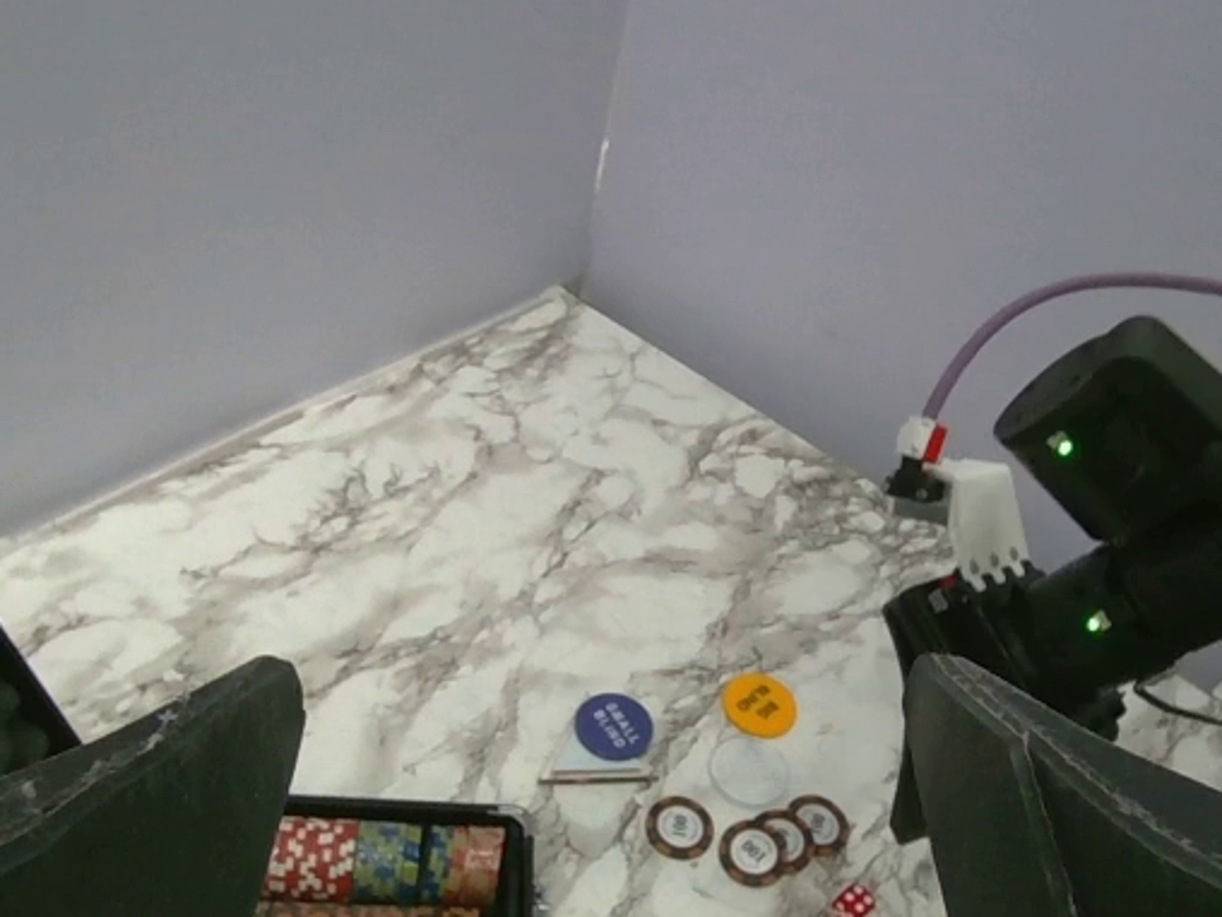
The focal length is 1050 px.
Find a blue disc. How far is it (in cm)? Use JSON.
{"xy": [617, 728], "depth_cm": 63.7}
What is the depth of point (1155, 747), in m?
0.723
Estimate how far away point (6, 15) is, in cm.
49.1
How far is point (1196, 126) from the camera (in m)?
0.647
